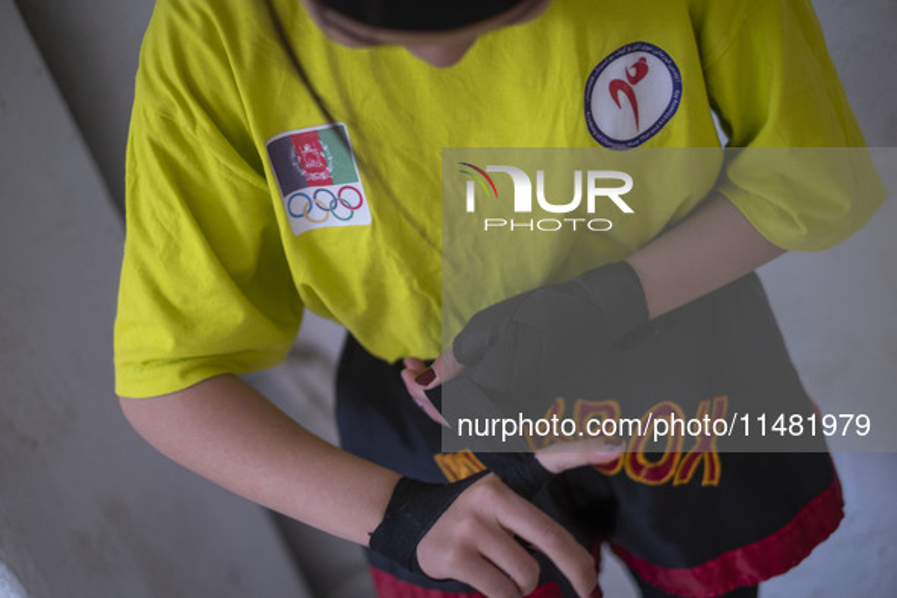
For this image, determine the depth of the afghanistan flag patch @ (317, 178). Use a full sentence.
Along the camera's viewing axis, the afghanistan flag patch @ (317, 178) is 784 mm out.
the depth at the circular embroidered patch @ (632, 96)? Use a full sentence.
In camera coordinates, the circular embroidered patch @ (632, 96) has a depth of 764 mm.
I'd like the distance from the camera to the olympic rings logo @ (325, 205). Use a full sentence.
The depth at the olympic rings logo @ (325, 205) is 792 mm.
Depth to the black hand wrap @ (550, 328), please. Use a full sentence.
The camera sees the black hand wrap @ (550, 328) at a depth of 778 mm.
